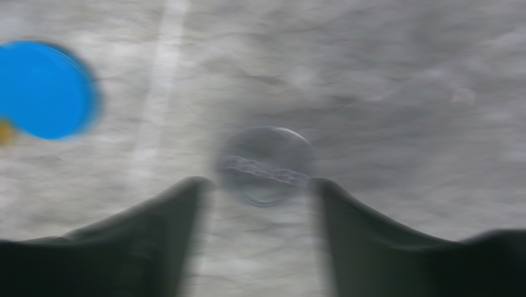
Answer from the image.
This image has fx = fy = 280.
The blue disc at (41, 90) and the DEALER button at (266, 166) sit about 0.123 m from each other.
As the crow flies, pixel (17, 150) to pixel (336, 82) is 0.182 m.
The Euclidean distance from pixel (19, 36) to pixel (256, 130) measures 0.126 m.
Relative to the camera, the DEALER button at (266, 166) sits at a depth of 0.162 m.
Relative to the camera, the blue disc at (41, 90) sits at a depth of 0.143 m.
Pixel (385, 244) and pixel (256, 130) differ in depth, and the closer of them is pixel (385, 244).
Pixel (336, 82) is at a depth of 0.145 m.
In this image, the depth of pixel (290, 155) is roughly 0.160 m.
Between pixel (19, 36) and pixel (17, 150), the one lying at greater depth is pixel (17, 150).
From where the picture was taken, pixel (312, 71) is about 0.143 m away.
